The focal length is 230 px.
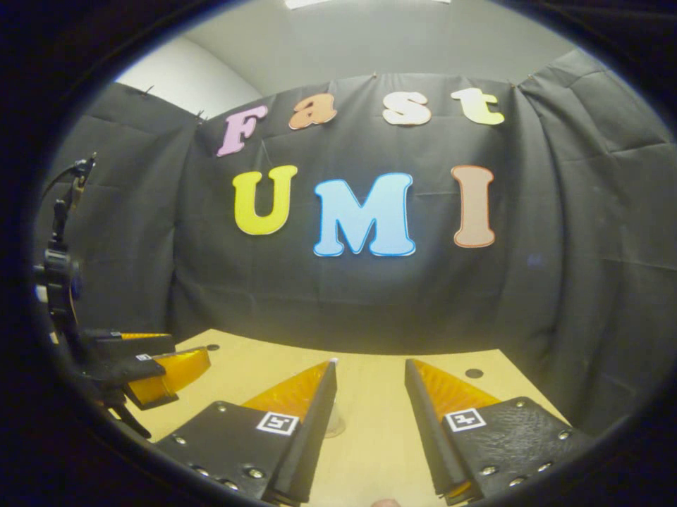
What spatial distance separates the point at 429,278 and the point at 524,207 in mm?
437

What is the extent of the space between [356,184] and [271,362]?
700mm

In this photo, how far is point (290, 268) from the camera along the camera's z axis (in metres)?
0.815

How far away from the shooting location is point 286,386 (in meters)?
0.105

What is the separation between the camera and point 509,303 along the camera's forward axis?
56.7 centimetres

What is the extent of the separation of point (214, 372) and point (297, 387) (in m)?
0.549

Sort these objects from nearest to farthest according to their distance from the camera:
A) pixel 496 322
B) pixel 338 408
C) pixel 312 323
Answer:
pixel 338 408
pixel 496 322
pixel 312 323

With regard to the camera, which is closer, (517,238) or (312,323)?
(517,238)

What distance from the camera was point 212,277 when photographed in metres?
0.901

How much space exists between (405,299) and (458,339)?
25.3 centimetres

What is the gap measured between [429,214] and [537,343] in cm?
63.5

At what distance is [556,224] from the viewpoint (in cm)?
47.8

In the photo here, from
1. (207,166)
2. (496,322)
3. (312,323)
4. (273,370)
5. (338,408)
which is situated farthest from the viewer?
(207,166)

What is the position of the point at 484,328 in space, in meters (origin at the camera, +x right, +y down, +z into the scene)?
(0.486, 0.290, 0.608)

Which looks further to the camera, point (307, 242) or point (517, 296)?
point (307, 242)

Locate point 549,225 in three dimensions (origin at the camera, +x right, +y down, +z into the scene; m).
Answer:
(0.680, -0.114, 0.492)

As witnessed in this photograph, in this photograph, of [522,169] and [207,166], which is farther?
[207,166]

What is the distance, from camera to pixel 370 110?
0.752 m

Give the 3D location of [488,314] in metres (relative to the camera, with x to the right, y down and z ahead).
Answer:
(0.492, 0.231, 0.607)

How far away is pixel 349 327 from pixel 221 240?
0.676 m

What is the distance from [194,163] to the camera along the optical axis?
90.7 centimetres

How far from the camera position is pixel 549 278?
48.0 cm

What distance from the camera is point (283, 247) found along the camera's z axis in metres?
0.828
